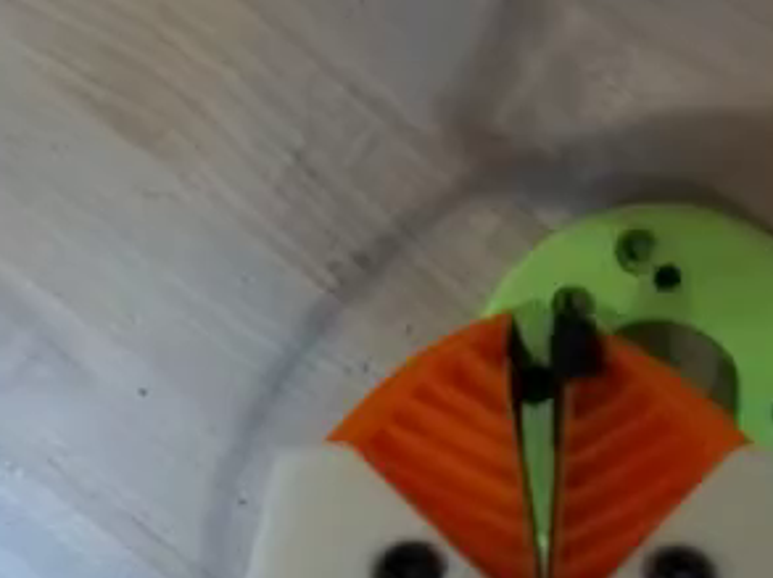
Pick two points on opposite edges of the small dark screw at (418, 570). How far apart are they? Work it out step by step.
Physical size ~ 1.0 cm
Endpoints: (373, 570), (444, 570)
Size in pixels = 444 - 373 = 71 px
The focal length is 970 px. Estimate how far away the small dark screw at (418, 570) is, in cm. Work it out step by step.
Depth = focal length * physical size / size in pixels = 970 * 1.0 / 71 = 13.7 cm
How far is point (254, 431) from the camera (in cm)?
25.8
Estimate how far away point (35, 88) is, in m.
0.256
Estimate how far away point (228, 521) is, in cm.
26.2
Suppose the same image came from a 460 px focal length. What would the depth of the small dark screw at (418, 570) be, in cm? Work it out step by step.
Depth = focal length * physical size / size in pixels = 460 * 1.0 / 71 = 6.5 cm
